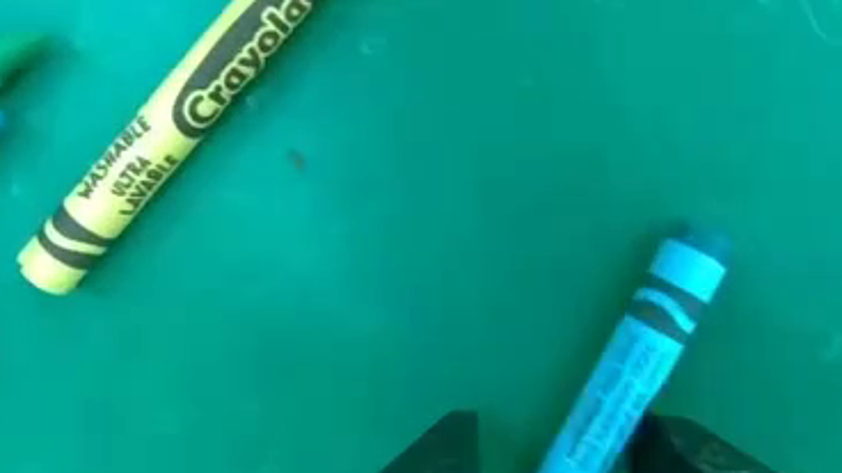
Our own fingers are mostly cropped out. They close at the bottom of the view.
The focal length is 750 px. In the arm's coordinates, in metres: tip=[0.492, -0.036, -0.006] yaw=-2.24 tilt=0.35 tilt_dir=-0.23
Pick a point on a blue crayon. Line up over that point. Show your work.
Blue crayon: pixel (589, 449)
Spot straight below the gripper: (581, 453)
Gap right in the image ≈ 0.002 m
Gap up in the image ≈ 0.003 m
Image right, in the arm's axes = (cos(yaw), sin(yaw)) = (cos(-2.24), sin(-2.24)) = (-0.620, -0.784)
Image up, in the arm's axes = (-sin(yaw), cos(yaw)) = (0.784, -0.620)
Move = gap right × image right + gap up × image up = 0.002 × (-0.620, -0.784) + 0.003 × (0.784, -0.620) = (0.001, -0.003) m
Goal = tip + move = (0.492, -0.036) + (0.001, -0.003) = (0.493, -0.039) m
Length of the move = √(0.001² + (-0.003)²) = 0.003 m
Lined up before moving (within 0.02 m)? 0.003 < 0.02, so yes
